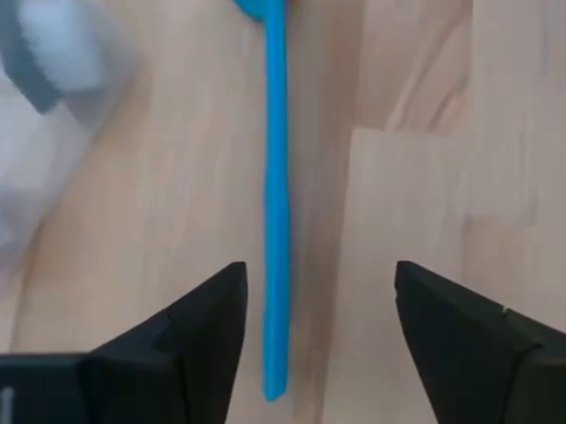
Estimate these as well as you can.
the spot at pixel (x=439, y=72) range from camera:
16 cm
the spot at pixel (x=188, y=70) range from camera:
18 cm
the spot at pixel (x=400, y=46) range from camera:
17 cm
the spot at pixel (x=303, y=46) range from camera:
18 cm
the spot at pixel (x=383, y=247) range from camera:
15 cm
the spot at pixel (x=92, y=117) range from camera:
18 cm
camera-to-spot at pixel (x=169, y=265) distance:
17 cm
